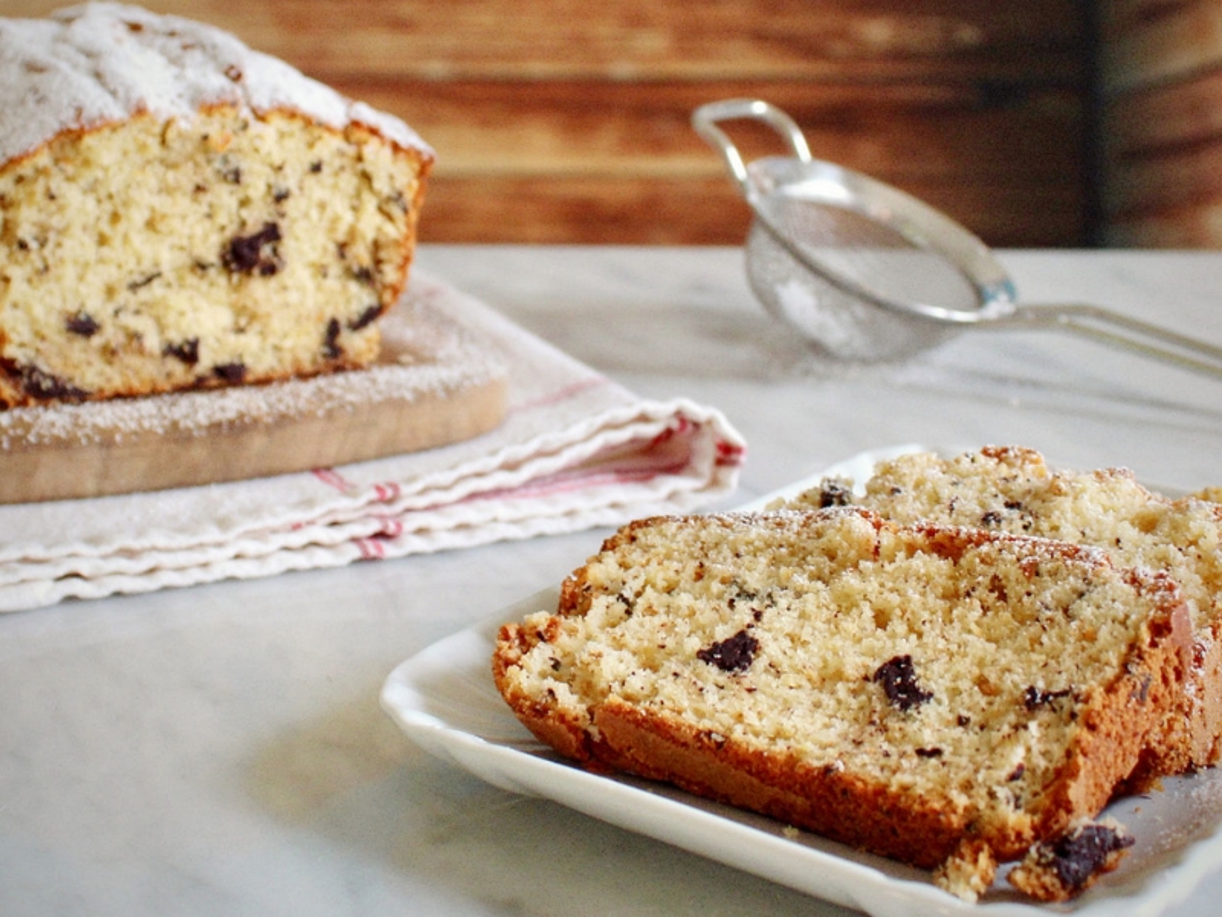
Q1. depth from camera for the chocolate chip at pixel <1085, 853>
1: 16 centimetres 2: 31 centimetres 3: 43 centimetres 4: 22 centimetres
A1. 2

Q2. Looking at this photo, what's the depth of pixel <1051, 679>?
1: 33 centimetres 2: 59 centimetres
A2. 1

Q3. What's the distance to pixel <917, 471> from the camera position?
1: 23 centimetres 2: 42 centimetres 3: 76 centimetres
A3. 2

Q4. From this vantage point, how far off is pixel <107, 668>?
1: 20 centimetres 2: 42 centimetres
A4. 2

Q5. How far away does pixel <1138, 521> sit from the point where this was shot?
1: 14 centimetres 2: 40 centimetres 3: 66 centimetres 4: 24 centimetres
A5. 2

Q6. how far is it pixel <1051, 679> to the chocolate chip at pixel <1085, 853>
1: 4 centimetres 2: 6 centimetres
A6. 1

